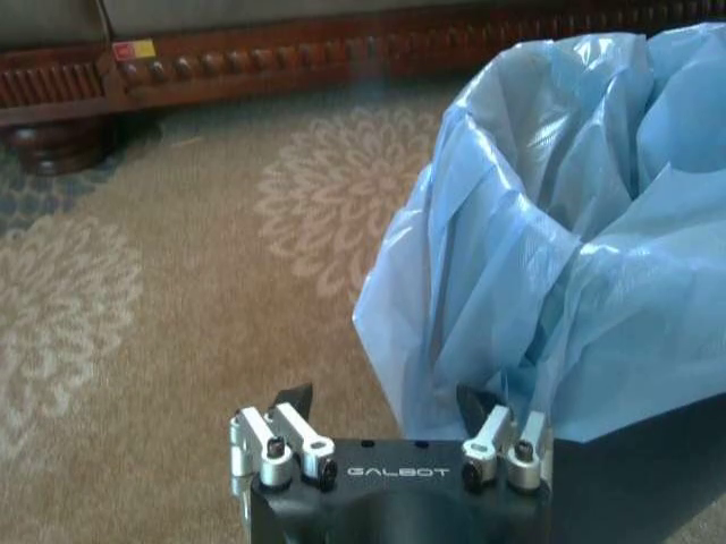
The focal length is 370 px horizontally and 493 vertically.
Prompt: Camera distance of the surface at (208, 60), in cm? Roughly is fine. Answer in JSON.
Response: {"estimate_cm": 60}

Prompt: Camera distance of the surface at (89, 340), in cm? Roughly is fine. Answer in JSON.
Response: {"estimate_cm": 45}

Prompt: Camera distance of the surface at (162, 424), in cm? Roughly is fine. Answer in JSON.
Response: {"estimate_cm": 39}

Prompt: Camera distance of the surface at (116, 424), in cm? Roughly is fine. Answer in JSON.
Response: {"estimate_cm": 39}

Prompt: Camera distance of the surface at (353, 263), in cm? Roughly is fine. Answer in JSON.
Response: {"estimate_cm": 53}

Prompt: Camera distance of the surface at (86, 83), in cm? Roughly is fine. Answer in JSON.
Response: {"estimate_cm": 57}

